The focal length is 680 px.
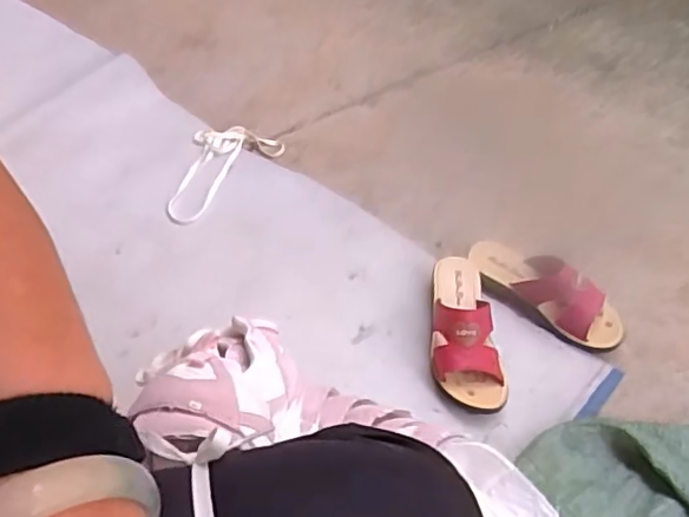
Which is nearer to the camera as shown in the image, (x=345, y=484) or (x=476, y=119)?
(x=345, y=484)

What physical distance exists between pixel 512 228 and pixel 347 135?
332mm

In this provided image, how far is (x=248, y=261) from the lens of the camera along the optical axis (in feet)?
3.344

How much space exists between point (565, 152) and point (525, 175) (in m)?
0.101

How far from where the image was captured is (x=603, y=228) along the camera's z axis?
109.2 centimetres

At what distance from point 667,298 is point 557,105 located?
49.8 centimetres

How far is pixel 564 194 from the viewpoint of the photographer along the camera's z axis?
1.148m

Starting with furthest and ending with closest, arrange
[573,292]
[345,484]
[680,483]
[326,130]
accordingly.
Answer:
[326,130] > [573,292] > [680,483] > [345,484]

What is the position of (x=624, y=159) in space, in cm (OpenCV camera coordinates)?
(49.5, -17.4, 120.3)

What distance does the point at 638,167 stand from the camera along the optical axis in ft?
3.904

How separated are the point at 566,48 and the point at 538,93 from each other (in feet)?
0.456

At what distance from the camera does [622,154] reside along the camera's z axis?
47.80 inches

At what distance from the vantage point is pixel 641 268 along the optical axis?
1026 millimetres

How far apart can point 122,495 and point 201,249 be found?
0.859 m

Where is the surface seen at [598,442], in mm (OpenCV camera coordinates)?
(302, 218, 809)

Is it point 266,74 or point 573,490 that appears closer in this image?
point 573,490

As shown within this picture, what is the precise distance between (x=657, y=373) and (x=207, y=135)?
31.07 inches

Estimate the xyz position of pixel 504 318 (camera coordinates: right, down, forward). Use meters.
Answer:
(0.220, 0.082, 0.935)

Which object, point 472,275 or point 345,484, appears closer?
point 345,484

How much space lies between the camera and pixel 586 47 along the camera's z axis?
140.8cm

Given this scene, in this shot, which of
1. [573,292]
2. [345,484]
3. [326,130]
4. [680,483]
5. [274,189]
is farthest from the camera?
[326,130]

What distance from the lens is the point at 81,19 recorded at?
1538 mm

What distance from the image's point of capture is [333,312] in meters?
0.961
